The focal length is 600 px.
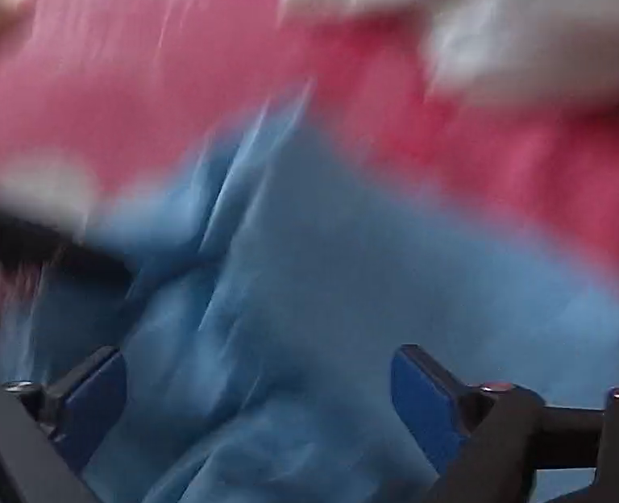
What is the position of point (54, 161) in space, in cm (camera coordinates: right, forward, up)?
(-16.3, 35.9, 5.7)

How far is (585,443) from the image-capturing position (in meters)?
0.086

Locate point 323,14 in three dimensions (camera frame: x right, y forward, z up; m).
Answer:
(0.013, 0.462, 0.191)

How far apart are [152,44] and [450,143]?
24.3cm

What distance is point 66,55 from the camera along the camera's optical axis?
44.3 cm

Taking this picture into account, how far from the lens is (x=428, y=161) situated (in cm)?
35.4

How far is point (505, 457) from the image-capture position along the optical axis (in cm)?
7.6

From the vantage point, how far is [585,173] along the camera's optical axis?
1.157 feet

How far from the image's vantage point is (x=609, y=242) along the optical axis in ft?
1.042

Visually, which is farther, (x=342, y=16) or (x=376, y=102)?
(x=342, y=16)

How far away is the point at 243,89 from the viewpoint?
0.398 m

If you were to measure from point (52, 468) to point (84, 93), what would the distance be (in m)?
0.386

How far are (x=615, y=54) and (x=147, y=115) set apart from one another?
326 mm

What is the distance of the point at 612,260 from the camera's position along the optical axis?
1.015 feet

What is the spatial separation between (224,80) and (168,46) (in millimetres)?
72

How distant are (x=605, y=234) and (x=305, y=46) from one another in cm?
25.2

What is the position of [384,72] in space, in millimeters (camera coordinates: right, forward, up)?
(54, 406, 124)

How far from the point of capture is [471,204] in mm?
336

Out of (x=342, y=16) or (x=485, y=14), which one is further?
(x=342, y=16)

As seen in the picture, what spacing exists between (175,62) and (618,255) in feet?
1.081

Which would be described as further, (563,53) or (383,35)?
(383,35)
